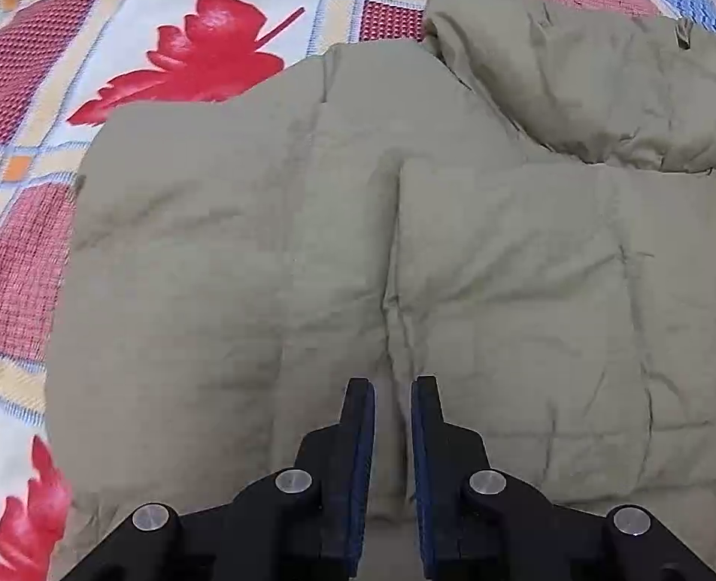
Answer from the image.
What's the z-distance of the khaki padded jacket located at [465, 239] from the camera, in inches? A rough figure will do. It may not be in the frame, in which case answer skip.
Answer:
7 inches.
